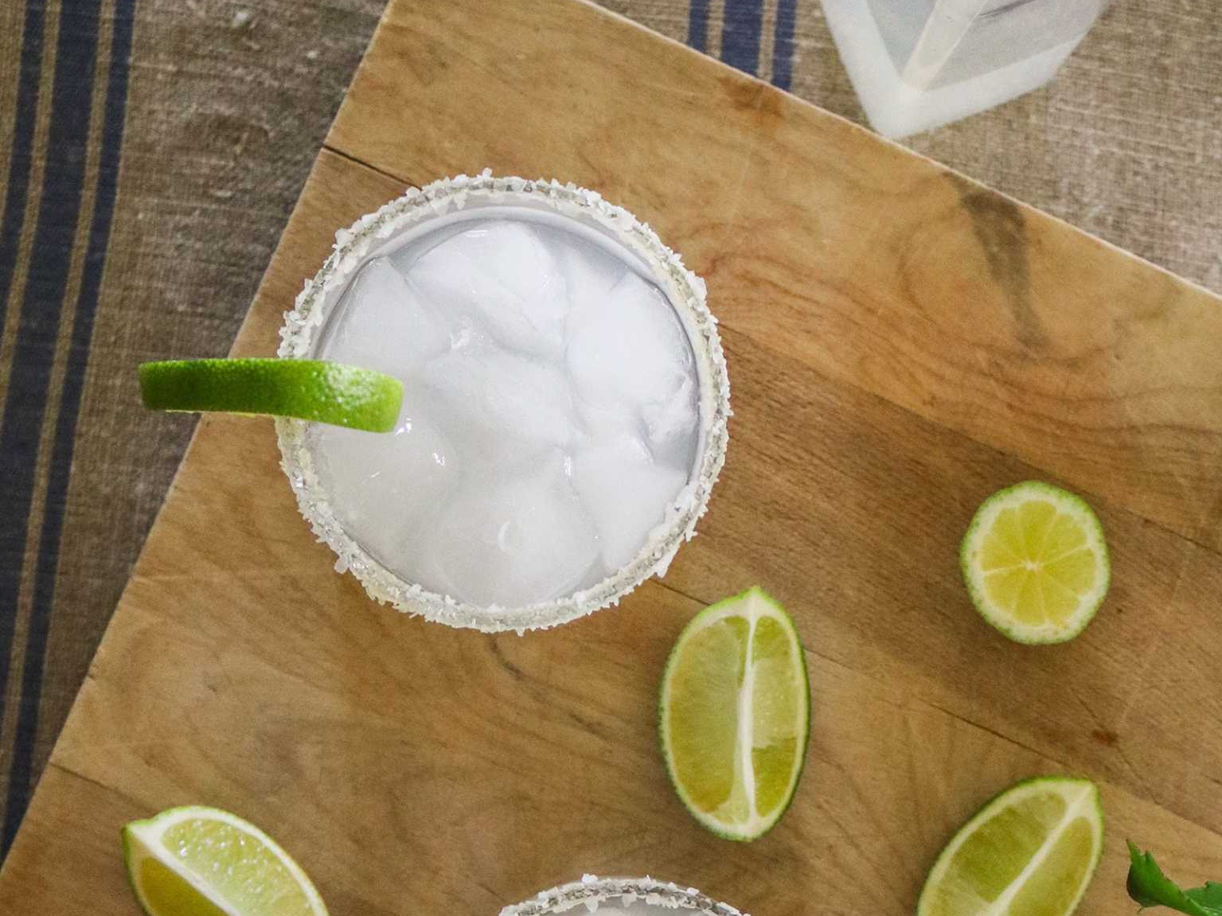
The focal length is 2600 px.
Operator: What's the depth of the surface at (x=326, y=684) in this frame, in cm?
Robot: Approx. 55.8 centimetres
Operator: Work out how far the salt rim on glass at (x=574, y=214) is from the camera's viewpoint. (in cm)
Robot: Approx. 53.9 centimetres
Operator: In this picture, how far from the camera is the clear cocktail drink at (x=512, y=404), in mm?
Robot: Approx. 519 millimetres
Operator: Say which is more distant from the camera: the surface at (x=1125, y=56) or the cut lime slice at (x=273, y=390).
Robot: The surface at (x=1125, y=56)
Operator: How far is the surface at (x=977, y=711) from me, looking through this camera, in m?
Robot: Approx. 0.569 metres
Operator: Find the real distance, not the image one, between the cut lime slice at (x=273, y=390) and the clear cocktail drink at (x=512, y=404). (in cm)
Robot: Approx. 5.2 centimetres
